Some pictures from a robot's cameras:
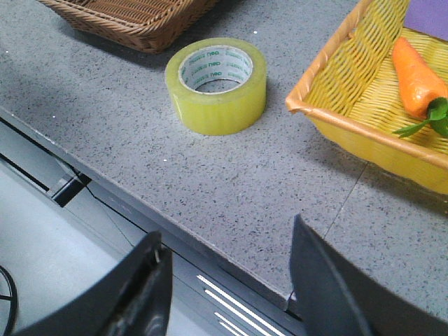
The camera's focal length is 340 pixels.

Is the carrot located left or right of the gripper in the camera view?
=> right
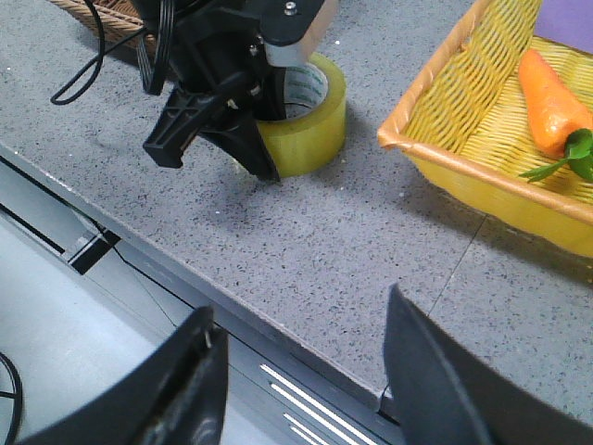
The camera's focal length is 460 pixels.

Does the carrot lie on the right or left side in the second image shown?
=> right
